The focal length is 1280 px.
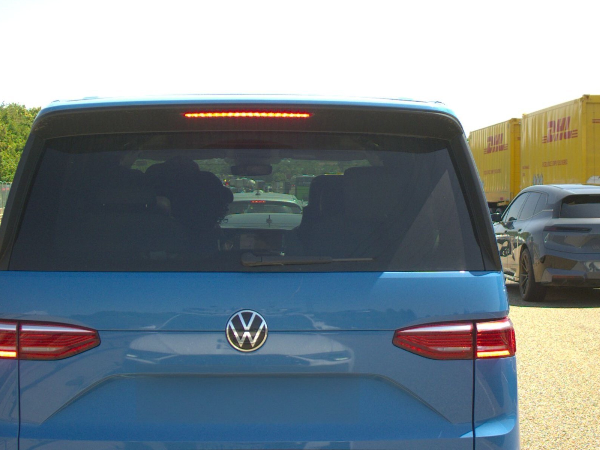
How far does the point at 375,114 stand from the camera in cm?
412

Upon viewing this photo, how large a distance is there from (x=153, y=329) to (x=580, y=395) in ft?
21.6

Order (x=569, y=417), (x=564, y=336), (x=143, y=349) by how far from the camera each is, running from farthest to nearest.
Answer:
(x=564, y=336), (x=569, y=417), (x=143, y=349)

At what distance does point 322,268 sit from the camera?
4.10 meters

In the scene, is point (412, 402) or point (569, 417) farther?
point (569, 417)

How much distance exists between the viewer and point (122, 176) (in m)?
4.11

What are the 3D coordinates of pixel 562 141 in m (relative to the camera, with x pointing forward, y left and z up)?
(35.55, -7.25, 2.29)

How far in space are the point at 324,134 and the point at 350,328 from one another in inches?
24.3

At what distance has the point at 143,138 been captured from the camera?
4.12 m

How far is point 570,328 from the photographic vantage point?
15.0m

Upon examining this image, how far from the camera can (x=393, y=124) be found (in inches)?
158

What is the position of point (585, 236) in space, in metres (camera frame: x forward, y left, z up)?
(17.56, -3.89, -0.15)

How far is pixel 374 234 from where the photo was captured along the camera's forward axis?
4.13 meters

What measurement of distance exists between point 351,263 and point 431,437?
61 centimetres

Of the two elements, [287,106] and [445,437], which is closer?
[445,437]

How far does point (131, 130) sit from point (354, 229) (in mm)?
779

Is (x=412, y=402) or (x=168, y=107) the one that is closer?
(x=412, y=402)

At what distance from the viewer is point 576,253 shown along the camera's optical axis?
1751 cm

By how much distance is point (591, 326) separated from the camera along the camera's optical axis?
1531 cm

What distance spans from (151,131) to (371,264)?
829mm

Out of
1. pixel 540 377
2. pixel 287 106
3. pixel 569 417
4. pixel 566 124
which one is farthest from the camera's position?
pixel 566 124

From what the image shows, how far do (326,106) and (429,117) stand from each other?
46 centimetres

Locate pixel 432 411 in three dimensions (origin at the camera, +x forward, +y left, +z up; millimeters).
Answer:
(4070, -419, -585)
